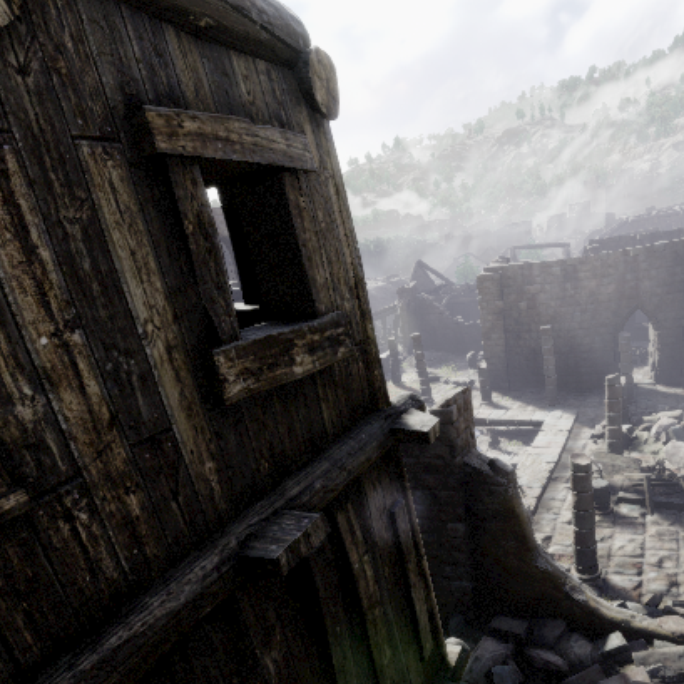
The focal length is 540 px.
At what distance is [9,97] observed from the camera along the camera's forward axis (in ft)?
7.19

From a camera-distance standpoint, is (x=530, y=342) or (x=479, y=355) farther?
(x=479, y=355)

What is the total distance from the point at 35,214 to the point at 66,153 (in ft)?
1.01

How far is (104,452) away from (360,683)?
2674 mm

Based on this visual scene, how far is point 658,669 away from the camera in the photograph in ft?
27.4

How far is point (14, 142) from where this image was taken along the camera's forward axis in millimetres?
2180

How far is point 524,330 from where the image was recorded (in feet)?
94.2

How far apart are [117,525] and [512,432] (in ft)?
77.6

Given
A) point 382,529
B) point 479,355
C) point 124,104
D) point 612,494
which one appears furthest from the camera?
point 479,355

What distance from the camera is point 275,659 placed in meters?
2.90

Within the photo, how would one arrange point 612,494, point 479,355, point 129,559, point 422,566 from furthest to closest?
point 479,355
point 612,494
point 422,566
point 129,559

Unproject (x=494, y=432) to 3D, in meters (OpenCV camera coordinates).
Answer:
(7.22, 4.33, 24.31)

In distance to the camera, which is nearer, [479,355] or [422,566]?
[422,566]

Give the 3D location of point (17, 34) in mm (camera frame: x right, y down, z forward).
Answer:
(-1177, -1107, 2262)

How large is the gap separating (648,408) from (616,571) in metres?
12.6

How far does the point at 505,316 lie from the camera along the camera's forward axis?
29086 millimetres

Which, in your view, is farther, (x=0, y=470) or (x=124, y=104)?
(x=124, y=104)

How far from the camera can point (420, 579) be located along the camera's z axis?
464cm

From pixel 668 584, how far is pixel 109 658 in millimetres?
13899

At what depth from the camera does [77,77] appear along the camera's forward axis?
245cm

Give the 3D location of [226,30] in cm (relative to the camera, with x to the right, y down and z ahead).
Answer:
(-61, -166, 324)

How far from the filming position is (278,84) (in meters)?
3.66

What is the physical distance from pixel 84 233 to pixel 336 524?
89.3 inches
